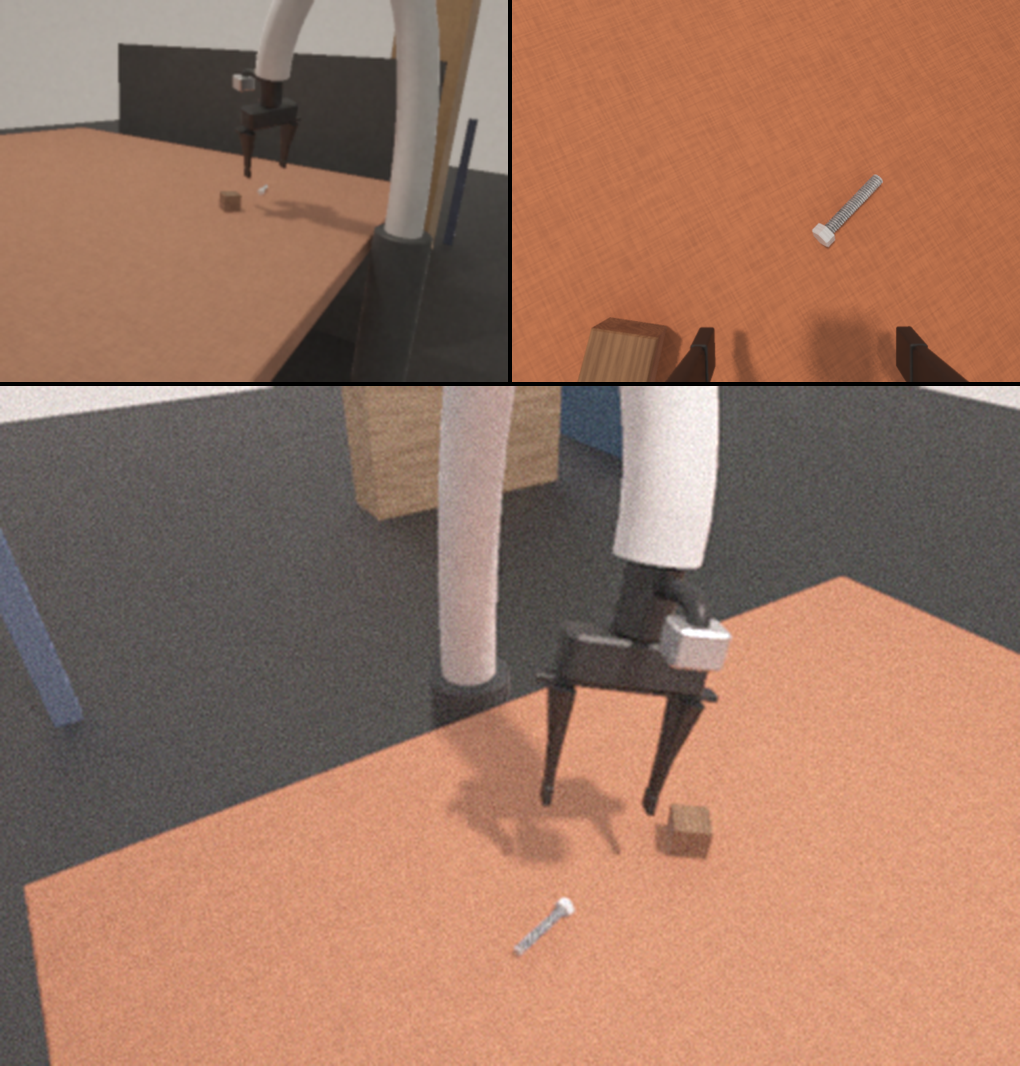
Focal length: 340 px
Query: From the camera, how far is the surface at 880,378?
Result: ~20.8 centimeters
Query: Measured from the camera, is the bolt seen at 846,211 farther than the block seen at 622,352?
Result: Yes
Query: Depth of the surface at 689,140 from the viewer?
Result: ~21.8 centimeters
Query: How much further away from here is the surface at 987,347 than the surface at 569,294?
Result: ~3.0 centimeters
Query: Distance, the block seen at 622,352 to the bolt seen at 846,211?
Result: ~14.4 centimeters
